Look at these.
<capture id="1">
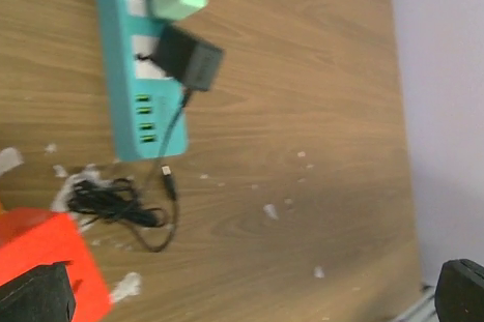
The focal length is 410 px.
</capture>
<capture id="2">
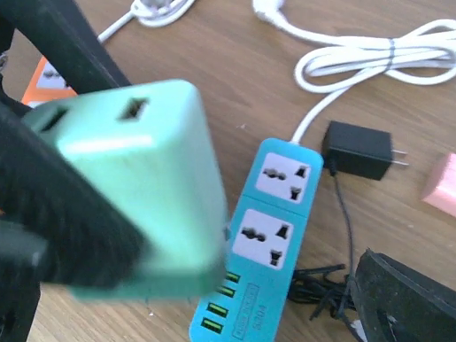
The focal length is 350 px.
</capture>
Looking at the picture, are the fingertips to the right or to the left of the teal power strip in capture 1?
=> right
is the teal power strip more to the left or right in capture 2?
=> left
